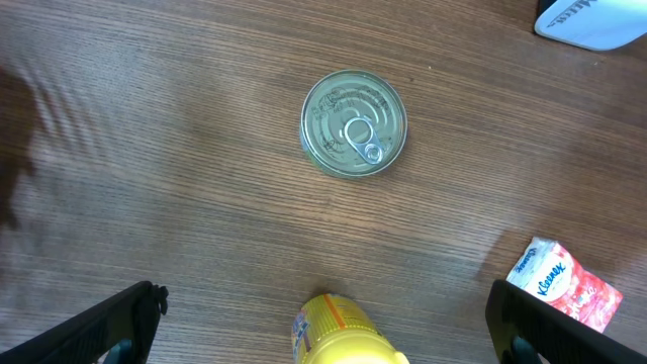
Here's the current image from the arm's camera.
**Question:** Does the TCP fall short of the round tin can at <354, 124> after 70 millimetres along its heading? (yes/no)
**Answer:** yes

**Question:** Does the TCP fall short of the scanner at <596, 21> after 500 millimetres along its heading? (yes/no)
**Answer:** no

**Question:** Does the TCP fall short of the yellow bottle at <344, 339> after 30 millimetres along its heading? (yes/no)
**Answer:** yes

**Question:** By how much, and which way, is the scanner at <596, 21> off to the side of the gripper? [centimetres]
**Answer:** 22.2 right

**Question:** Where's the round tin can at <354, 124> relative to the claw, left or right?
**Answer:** right

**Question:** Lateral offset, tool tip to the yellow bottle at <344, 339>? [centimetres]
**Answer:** 1.1 right

